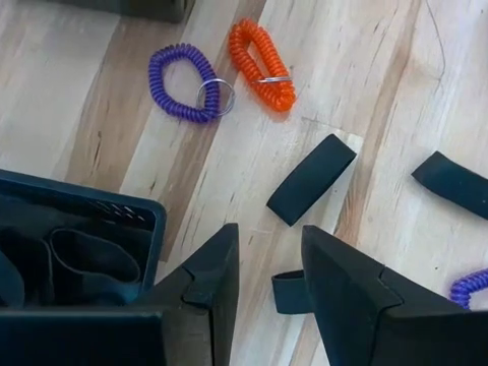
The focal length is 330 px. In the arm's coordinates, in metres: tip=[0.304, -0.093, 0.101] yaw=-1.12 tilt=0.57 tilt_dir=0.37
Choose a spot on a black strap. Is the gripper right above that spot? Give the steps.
Black strap: pixel (289, 284)
Where the gripper would land: (248, 250)
Offset right in the picture ≈ 0.021 m
Offset up in the picture ≈ -0.018 m
Picture right, in the arm's axes = (cos(yaw), sin(yaw)) = (cos(-1.12), sin(-1.12)) = (0.436, -0.900)
Picture up, in the arm's axes = (-sin(yaw), cos(yaw)) = (0.900, 0.436)
Move = offset right * picture right + offset up * picture up = 0.021 * (0.436, -0.900) + (-0.018) * (0.900, 0.436) = (-0.007, -0.027) m
New position = tip + move = (0.304, -0.093) + (-0.007, -0.027) = (0.297, -0.120) m
Length of the move = sqrt((-0.007)^2 + (-0.027)^2) = 0.028 m
Lined up (within 0.02 m)? 0.028 >= 0.02, so no
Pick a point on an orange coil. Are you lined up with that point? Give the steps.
Orange coil: pixel (275, 93)
Where the gripper would land: (248, 250)
Offset right in the picture ≈ 0.014 m
Offset up in the picture ≈ 0.092 m
Picture right, in the arm's axes = (cos(yaw), sin(yaw)) = (cos(-1.12), sin(-1.12)) = (0.436, -0.900)
Picture up, in the arm's axes = (-sin(yaw), cos(yaw)) = (0.900, 0.436)
Move = offset right * picture right + offset up * picture up = 0.014 * (0.436, -0.900) + 0.092 * (0.900, 0.436) = (0.089, 0.028) m
New position = tip + move = (0.304, -0.093) + (0.089, 0.028) = (0.393, -0.065) m
Length of the move = sqrt(0.089^2 + 0.028^2) = 0.093 m
Lined up (within 0.02 m)? 0.093 >= 0.02, so no
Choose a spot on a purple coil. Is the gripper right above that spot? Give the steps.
Purple coil: pixel (176, 52)
Where the gripper would land: (248, 250)
Offset right in the picture ≈ -0.045 m
Offset up in the picture ≈ 0.122 m
Picture right, in the arm's axes = (cos(yaw), sin(yaw)) = (cos(-1.12), sin(-1.12)) = (0.436, -0.900)
Picture up, in the arm's axes = (-sin(yaw), cos(yaw)) = (0.900, 0.436)
Move = offset right * picture right + offset up * picture up = -0.045 * (0.436, -0.900) + 0.122 * (0.900, 0.436) = (0.090, 0.094) m
New position = tip + move = (0.304, -0.093) + (0.090, 0.094) = (0.394, 0.001) m
Length of the move = sqrt(0.090^2 + 0.094^2) = 0.130 m
Lined up (within 0.02 m)? 0.130 >= 0.02, so no
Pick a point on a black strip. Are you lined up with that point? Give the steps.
Black strip: pixel (320, 168)
Where the gripper would land: (248, 250)
Offset right in the picture ≈ 0.041 m
Offset up in the picture ≈ 0.047 m
Picture right, in the arm's axes = (cos(yaw), sin(yaw)) = (cos(-1.12), sin(-1.12)) = (0.436, -0.900)
Picture up, in the arm's axes = (-sin(yaw), cos(yaw)) = (0.900, 0.436)
Move = offset right * picture right + offset up * picture up = 0.041 * (0.436, -0.900) + 0.047 * (0.900, 0.436) = (0.060, -0.016) m
New position = tip + move = (0.304, -0.093) + (0.060, -0.016) = (0.364, -0.109) m
Length of the move = sqrt(0.060^2 + (-0.016)^2) = 0.062 m
Lined up (within 0.02 m)? 0.062 >= 0.02, so no
